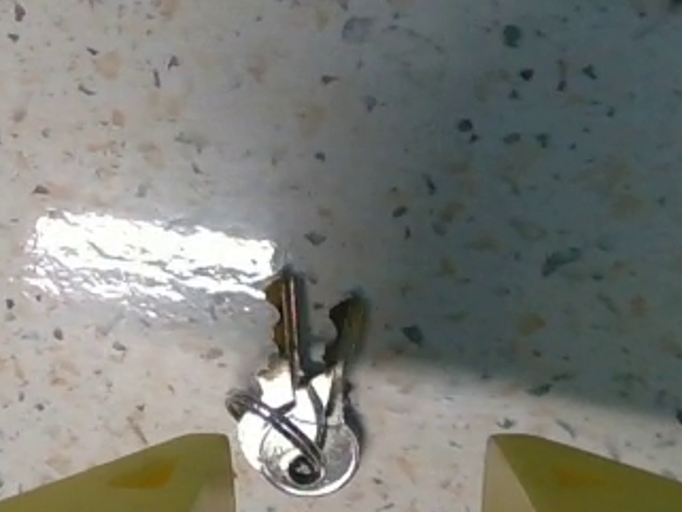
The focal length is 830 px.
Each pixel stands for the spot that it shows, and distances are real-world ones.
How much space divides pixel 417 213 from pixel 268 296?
0.077 feet

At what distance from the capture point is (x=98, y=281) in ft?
0.389

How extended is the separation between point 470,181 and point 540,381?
0.092ft

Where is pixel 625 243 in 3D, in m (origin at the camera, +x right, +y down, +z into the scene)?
(0.034, -0.002, 0.098)

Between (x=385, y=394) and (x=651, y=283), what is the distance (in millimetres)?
37

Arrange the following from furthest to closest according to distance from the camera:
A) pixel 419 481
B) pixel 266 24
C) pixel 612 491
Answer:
pixel 419 481 → pixel 266 24 → pixel 612 491

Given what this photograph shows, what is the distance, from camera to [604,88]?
9.2 centimetres

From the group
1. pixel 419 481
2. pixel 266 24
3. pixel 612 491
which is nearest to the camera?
pixel 612 491

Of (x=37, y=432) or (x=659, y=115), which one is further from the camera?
(x=37, y=432)

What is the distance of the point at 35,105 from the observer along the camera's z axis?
0.110m

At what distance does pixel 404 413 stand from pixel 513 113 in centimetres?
4.4

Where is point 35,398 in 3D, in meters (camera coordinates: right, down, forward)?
(-0.047, 0.021, 0.130)

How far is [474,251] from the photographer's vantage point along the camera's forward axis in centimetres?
10.3

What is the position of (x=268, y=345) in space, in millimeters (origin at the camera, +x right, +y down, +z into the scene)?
(-10, 12, 116)

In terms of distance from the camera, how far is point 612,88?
0.300 feet

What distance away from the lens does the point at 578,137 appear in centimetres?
9.5

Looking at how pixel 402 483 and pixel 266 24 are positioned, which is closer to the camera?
pixel 266 24

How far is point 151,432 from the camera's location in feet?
0.416

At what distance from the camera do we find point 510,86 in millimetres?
94

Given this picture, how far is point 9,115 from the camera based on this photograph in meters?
0.111

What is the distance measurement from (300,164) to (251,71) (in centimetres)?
1.3

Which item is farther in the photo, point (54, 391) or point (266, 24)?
point (54, 391)

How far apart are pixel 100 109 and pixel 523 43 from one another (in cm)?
5.5
